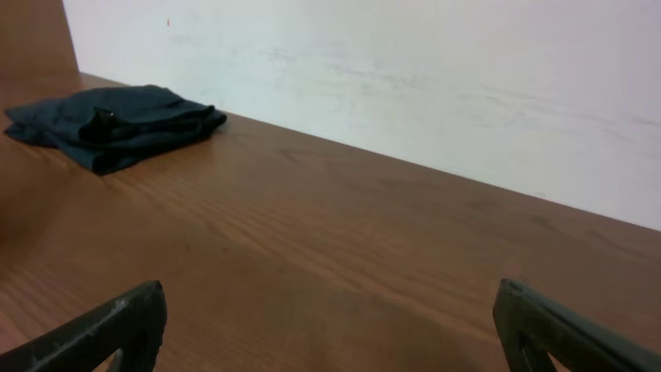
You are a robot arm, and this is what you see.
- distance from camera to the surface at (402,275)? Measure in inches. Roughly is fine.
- 14 inches
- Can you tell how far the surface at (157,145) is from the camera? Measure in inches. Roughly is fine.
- 21 inches
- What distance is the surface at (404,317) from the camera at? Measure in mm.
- 312 millimetres
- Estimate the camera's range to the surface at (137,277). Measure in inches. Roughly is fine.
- 13 inches
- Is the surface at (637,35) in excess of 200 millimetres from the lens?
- yes
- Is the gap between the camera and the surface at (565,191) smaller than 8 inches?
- no
